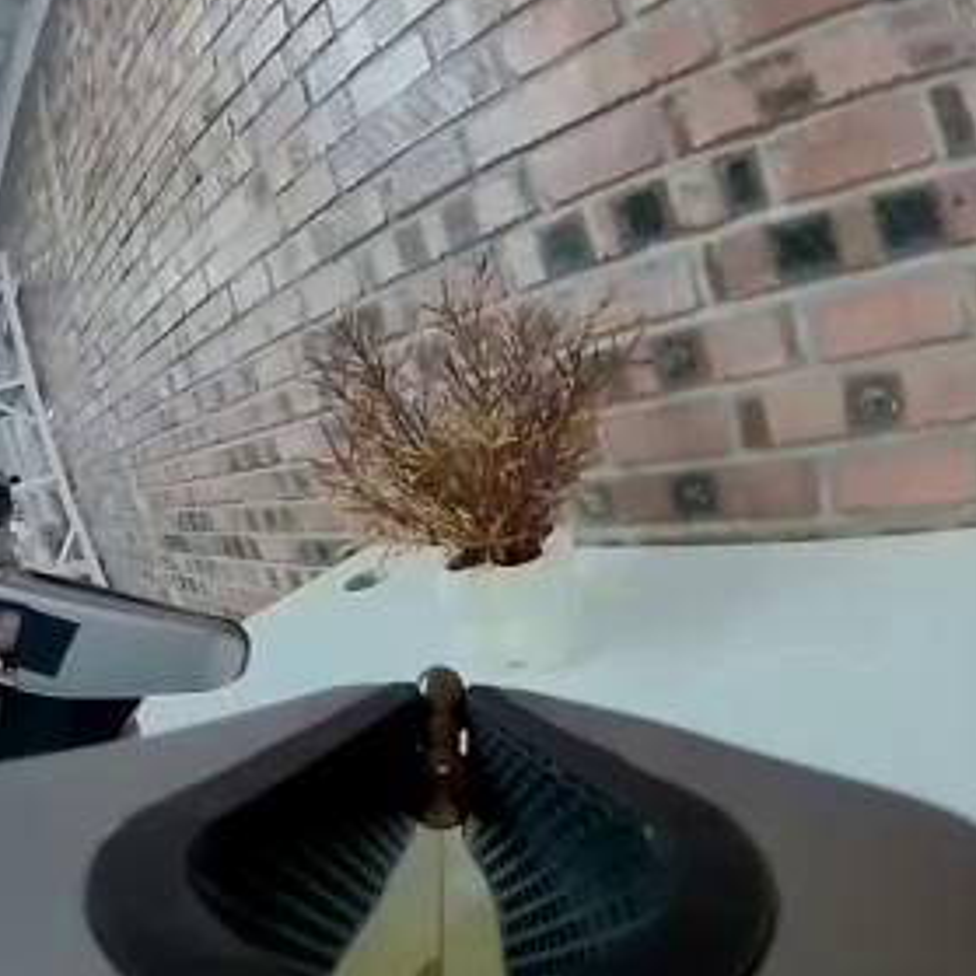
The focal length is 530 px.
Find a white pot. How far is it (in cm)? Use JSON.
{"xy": [508, 613], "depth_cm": 33.8}
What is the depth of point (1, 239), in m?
1.97
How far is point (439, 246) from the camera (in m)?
0.53
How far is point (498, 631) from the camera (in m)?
0.34
